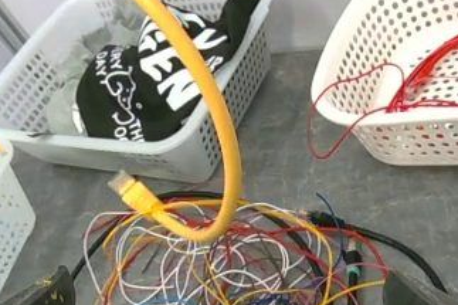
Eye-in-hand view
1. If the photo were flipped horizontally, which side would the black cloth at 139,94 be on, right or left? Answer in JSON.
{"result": "right"}
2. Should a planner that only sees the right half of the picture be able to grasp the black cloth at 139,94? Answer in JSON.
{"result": "no"}
